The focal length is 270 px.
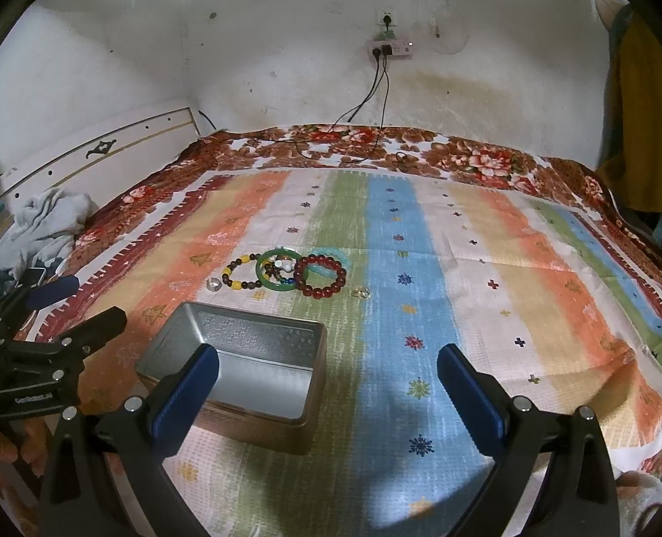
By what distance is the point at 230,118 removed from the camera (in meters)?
1.131

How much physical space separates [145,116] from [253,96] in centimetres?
51.7

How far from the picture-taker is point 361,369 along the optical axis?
254 mm

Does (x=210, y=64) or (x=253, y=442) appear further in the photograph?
(x=210, y=64)

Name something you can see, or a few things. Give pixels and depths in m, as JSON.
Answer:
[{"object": "striped cloth", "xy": [483, 261], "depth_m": 0.403}, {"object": "open tin", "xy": [260, 362], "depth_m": 0.259}]

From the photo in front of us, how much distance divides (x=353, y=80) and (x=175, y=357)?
46.16 inches

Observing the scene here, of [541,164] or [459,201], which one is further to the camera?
[541,164]

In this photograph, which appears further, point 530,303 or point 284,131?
point 284,131

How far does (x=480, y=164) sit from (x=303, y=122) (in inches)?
30.83

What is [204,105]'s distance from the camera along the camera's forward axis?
42.98 inches

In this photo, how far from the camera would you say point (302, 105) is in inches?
41.25

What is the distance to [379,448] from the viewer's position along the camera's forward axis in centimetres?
18.3

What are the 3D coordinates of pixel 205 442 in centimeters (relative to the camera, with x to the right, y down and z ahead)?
(-11.0, 15.3, 18.1)

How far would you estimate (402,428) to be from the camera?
0.197 meters

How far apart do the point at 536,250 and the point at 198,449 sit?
0.635 m

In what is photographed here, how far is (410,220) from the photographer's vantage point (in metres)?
0.518

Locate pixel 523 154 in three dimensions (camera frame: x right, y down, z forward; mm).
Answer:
(790, -474, 816)

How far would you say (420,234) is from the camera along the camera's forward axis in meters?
0.473
